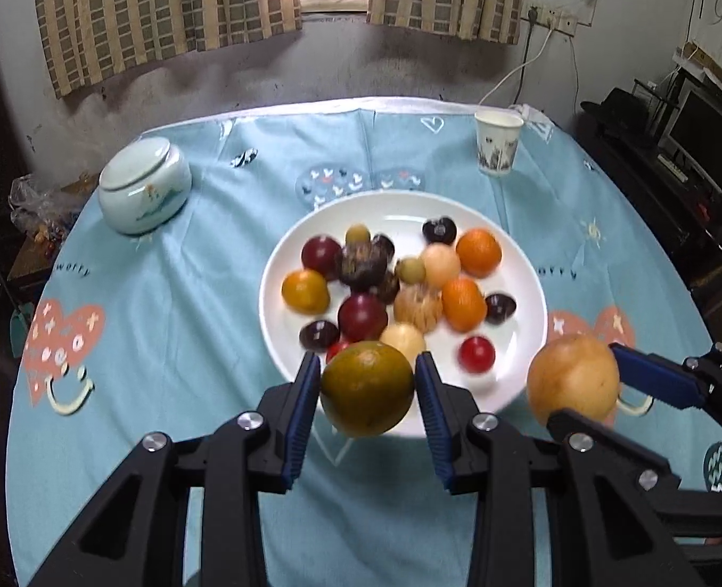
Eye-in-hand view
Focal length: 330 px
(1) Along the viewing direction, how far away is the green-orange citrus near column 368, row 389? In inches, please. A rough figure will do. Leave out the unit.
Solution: 5
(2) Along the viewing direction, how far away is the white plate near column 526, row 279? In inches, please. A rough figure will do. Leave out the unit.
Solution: 11
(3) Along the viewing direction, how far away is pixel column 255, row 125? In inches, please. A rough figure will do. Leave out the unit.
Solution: 19
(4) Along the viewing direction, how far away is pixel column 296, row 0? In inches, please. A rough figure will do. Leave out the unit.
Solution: 25
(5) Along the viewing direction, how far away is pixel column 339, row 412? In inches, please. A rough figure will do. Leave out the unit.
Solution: 5
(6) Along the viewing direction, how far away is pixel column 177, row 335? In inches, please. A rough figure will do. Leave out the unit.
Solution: 11
